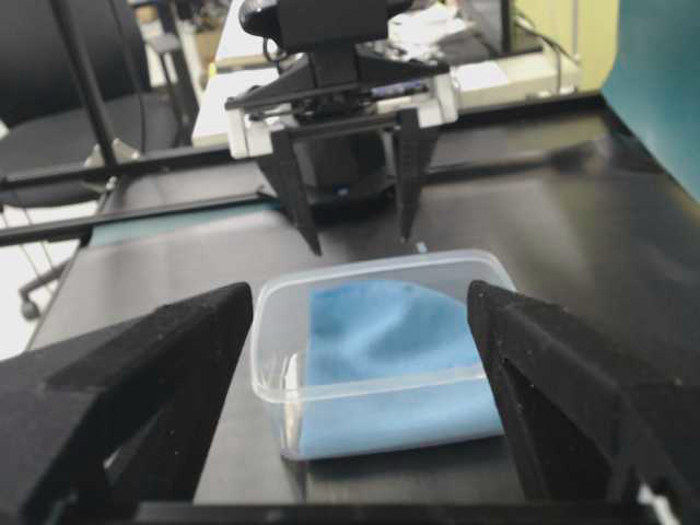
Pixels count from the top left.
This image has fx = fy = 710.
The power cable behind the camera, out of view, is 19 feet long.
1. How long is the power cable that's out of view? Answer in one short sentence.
The power cable is 19 feet long.
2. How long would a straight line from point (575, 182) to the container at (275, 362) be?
approximately 39.3 centimetres
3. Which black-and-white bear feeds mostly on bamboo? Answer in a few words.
The giant panda
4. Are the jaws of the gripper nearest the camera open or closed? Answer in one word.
Open
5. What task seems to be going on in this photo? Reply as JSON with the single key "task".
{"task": "moving a cloth into or out of a plastic container with robot grippers"}
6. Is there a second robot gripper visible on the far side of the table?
Yes, there is.
